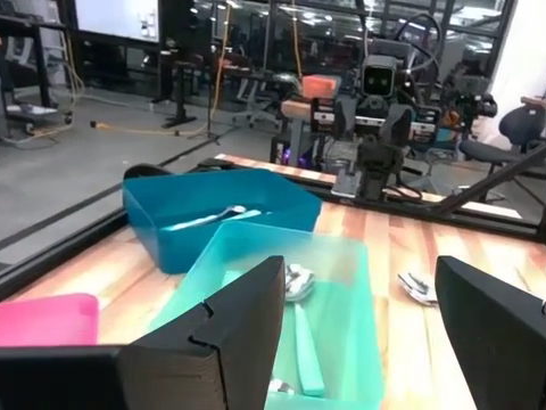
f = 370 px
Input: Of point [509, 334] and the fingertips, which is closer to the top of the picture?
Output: the fingertips
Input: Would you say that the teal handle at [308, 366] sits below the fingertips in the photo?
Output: yes
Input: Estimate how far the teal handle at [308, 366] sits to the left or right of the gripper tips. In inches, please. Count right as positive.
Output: -1.1
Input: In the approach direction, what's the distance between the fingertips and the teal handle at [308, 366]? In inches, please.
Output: 6.9
